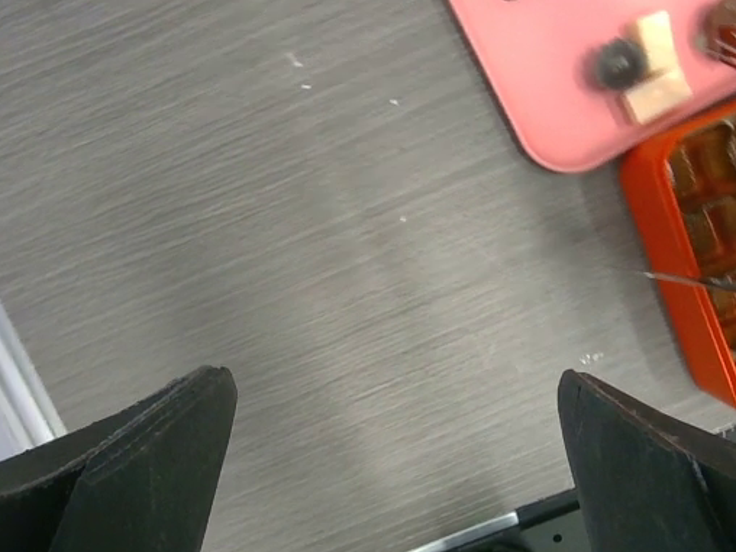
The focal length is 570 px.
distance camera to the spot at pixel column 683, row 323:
0.34 m
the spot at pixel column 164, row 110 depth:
0.37 m
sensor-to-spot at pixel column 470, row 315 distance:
0.37 m
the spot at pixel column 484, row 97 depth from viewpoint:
0.36 m
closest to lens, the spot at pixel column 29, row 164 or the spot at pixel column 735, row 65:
the spot at pixel column 735, row 65
